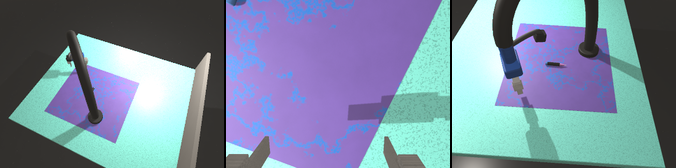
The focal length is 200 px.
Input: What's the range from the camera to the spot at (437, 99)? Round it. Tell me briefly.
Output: Maybe 24 centimetres.
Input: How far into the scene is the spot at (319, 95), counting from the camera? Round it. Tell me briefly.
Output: Maybe 24 centimetres.
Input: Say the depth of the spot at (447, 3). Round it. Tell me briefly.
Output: Close to 22 centimetres.
